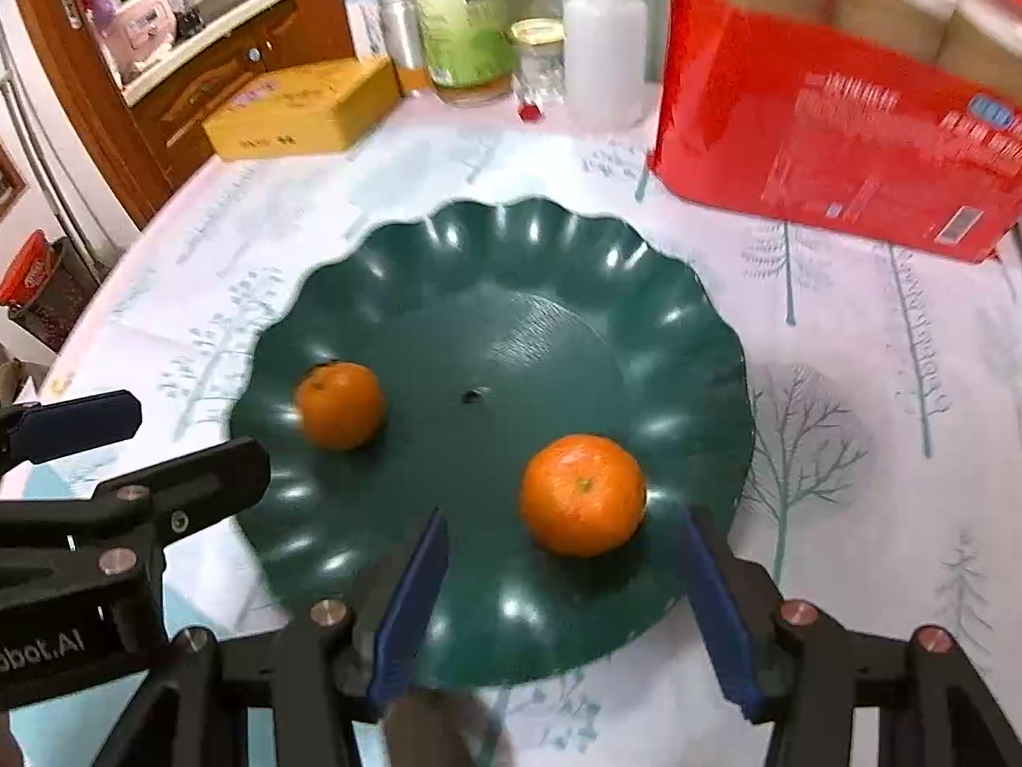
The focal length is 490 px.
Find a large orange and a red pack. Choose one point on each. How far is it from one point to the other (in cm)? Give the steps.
Large orange: pixel (584, 488), depth ~ 16.9 cm
Red pack: pixel (857, 73), depth ~ 17.4 cm
Offset across the image ~ 23.4 cm
Depth offset = 17.4 - 16.9 = 0.5 cm
Straight-line distance = sqrt(offset across the image**2 + depth offset**2) = sqrt(23.4**2 + 0.5**2) = 23.4 cm
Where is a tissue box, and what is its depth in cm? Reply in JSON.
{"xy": [310, 110], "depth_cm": 32.0}
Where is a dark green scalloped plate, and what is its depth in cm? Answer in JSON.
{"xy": [512, 329], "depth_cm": 24.4}
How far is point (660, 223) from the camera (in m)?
0.291
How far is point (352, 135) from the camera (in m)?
0.351
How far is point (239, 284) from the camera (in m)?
0.283
